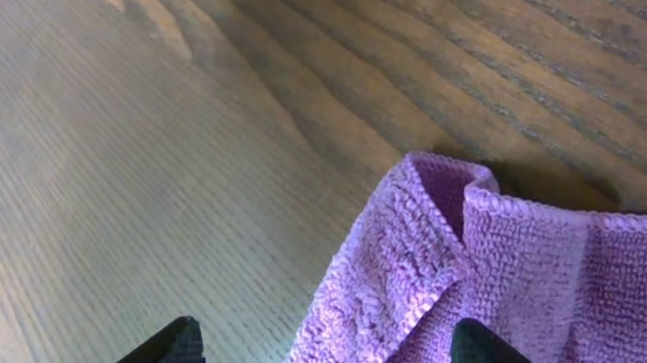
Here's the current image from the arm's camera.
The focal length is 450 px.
**If I'm looking through this camera, how far away is point 628,43?**
About 0.123 m.

**farther from camera: point 29,164 than point 160,80? Return a boolean.**
True

**Depth reading at point 113,250?**
About 0.210 m.

**Point 252,70 — depth?**
About 0.184 m.

